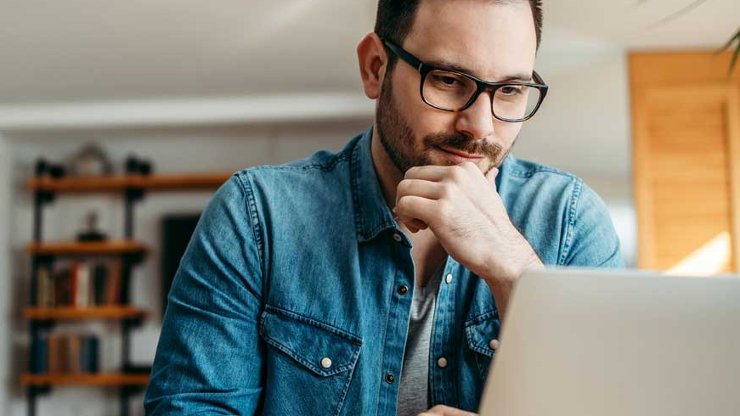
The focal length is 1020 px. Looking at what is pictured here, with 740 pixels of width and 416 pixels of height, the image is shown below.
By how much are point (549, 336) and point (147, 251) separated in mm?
6030

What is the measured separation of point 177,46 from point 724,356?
4.49m

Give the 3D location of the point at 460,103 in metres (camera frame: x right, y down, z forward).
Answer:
(0.11, -0.13, 1.24)

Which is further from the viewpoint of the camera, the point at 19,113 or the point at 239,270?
the point at 19,113

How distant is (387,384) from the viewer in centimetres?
121

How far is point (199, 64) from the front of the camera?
532 centimetres

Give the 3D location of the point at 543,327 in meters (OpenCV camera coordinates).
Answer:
(0.12, 0.08, 0.70)

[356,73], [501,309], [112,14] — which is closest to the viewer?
[501,309]

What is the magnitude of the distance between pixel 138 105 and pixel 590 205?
5.01m

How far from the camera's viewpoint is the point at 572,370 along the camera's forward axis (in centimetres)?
72

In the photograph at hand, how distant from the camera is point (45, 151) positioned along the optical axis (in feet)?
21.9

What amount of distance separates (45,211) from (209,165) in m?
1.15

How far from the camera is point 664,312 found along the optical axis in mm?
742

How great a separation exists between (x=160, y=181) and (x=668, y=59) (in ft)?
10.3

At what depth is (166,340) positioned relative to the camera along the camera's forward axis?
116cm

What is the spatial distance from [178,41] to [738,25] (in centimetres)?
261

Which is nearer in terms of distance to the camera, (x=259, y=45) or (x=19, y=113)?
(x=259, y=45)

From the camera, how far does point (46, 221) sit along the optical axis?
21.9 feet

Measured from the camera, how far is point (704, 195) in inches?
196

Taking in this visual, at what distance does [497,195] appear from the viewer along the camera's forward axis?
1093 mm

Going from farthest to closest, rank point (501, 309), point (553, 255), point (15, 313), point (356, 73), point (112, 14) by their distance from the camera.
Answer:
point (15, 313)
point (356, 73)
point (112, 14)
point (553, 255)
point (501, 309)

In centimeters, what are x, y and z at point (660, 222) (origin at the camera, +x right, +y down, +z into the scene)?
(139, 7, 497)

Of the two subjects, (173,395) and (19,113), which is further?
(19,113)
